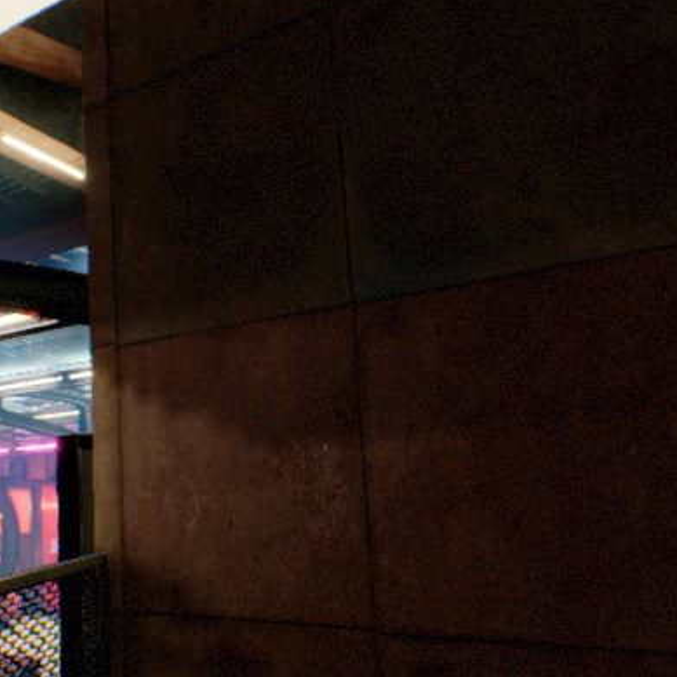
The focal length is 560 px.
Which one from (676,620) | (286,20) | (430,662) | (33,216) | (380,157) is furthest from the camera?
(33,216)

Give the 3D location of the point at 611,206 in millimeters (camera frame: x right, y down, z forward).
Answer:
(1076, -513, 2262)

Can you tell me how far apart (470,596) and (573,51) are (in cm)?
229

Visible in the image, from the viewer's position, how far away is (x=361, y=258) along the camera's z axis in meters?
2.68

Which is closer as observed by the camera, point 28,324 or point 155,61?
point 155,61

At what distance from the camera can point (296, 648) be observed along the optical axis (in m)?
2.52

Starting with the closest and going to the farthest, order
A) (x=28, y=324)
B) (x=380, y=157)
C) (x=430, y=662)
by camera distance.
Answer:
(x=430, y=662)
(x=380, y=157)
(x=28, y=324)

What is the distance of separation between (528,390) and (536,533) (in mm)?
574

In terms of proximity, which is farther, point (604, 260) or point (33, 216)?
point (33, 216)

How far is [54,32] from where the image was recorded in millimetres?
11214

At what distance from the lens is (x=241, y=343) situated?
9.48ft

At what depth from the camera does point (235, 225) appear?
301 centimetres

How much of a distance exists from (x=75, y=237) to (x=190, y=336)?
21113 mm

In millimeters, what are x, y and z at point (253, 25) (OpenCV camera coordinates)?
(-460, -1667, 3139)

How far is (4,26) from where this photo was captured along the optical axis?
1381 millimetres

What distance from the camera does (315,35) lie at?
296cm

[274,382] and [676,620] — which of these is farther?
[274,382]

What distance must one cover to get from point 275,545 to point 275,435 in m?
0.53

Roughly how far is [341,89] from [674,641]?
276cm

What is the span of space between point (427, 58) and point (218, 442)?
211 cm

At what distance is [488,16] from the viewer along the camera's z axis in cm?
259

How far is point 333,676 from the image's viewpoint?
7.98 feet

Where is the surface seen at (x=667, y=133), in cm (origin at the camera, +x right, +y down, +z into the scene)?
(126, -78, 222)
